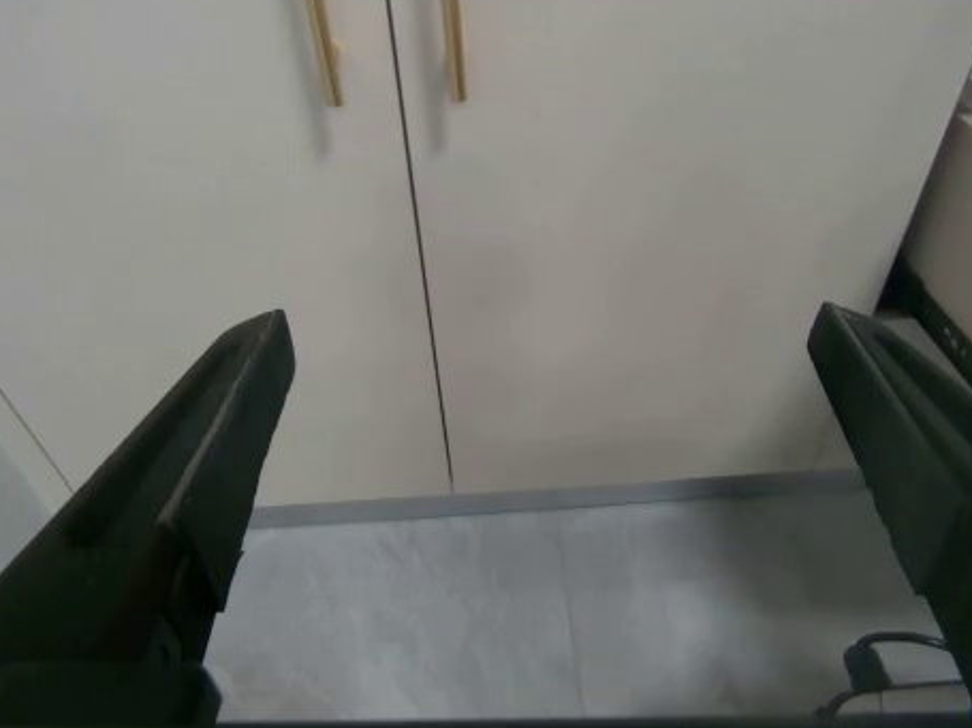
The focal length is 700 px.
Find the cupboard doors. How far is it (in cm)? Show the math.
Position in the image: (635, 225)
Edges: (421, 230), (898, 230)
Apparent span = 898 - 421 = 477 px
Real span ≈ 38.9 cm
Depth = focal length * real span / apparent span = 700 * 38.9 / 477 = 57.1 cm
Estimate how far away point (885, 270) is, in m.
0.594
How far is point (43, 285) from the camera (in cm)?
53.6
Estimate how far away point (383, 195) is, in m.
0.512
